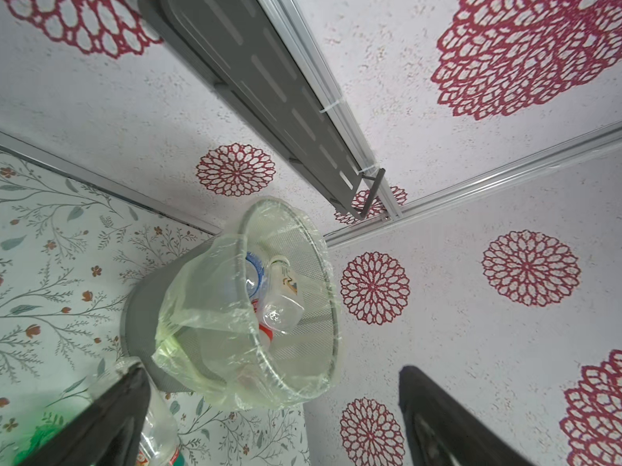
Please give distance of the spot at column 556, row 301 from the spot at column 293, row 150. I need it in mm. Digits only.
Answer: 674
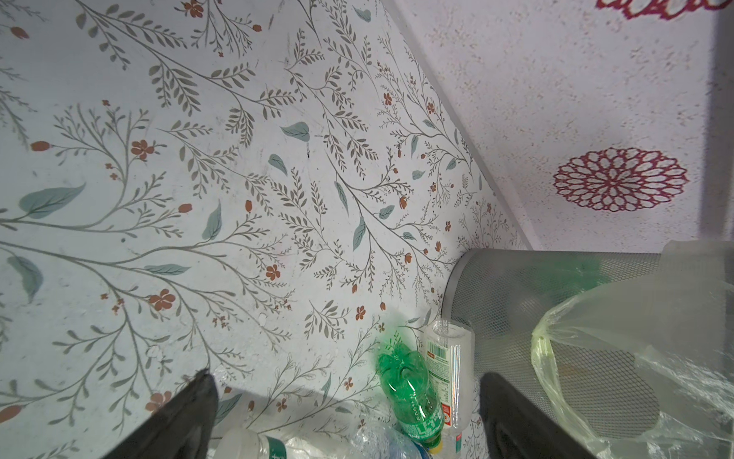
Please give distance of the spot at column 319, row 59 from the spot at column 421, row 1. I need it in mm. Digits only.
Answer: 192
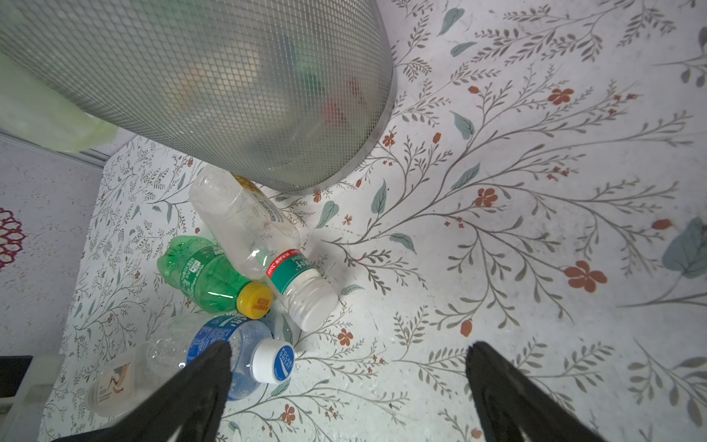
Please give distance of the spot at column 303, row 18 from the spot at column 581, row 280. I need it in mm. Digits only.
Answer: 231
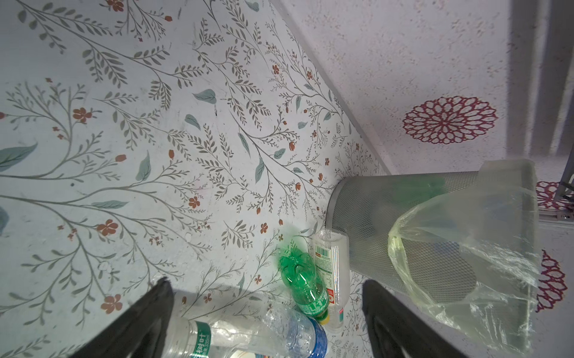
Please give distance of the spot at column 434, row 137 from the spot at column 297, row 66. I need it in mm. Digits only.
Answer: 430
